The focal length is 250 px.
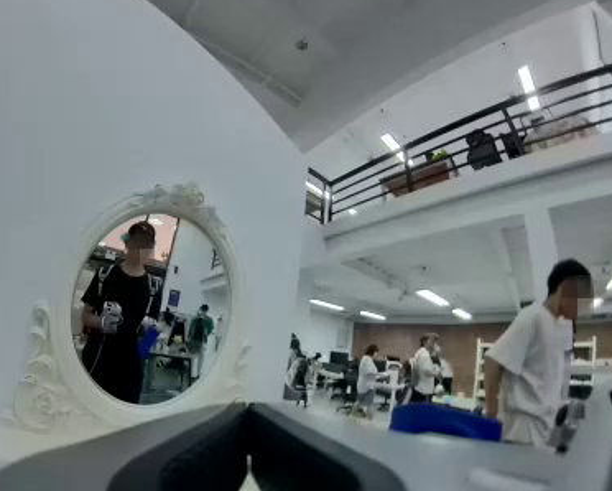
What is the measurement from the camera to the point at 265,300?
837 mm

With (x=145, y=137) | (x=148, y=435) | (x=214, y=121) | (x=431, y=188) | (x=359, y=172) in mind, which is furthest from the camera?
(x=359, y=172)

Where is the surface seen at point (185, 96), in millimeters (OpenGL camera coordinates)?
(-415, 574, -798)

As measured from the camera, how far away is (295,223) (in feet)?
3.439

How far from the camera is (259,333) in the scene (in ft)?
2.563

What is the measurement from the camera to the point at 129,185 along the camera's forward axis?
58.6 centimetres

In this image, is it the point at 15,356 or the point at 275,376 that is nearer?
the point at 15,356

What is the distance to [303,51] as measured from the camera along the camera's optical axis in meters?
3.525

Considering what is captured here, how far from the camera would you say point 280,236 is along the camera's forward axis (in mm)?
964

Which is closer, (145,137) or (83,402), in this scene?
(83,402)

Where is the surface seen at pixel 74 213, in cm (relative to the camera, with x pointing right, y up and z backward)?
(-57.7, 10.5, -46.5)

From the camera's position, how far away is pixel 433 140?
305.1 centimetres

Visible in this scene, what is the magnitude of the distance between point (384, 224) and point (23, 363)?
3.133 meters

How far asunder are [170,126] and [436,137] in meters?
3.209

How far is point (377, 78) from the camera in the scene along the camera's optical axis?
3408mm

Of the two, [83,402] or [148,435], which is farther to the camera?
[83,402]

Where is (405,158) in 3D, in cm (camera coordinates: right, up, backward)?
(130.8, 112.1, -325.1)

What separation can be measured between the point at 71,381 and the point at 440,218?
297.0cm

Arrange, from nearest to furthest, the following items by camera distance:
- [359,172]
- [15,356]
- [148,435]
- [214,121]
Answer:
[148,435]
[15,356]
[214,121]
[359,172]

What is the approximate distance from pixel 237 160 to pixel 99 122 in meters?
0.490

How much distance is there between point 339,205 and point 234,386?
3.394m

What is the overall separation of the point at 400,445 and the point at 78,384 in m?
0.682

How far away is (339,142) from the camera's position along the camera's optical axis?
460.7cm
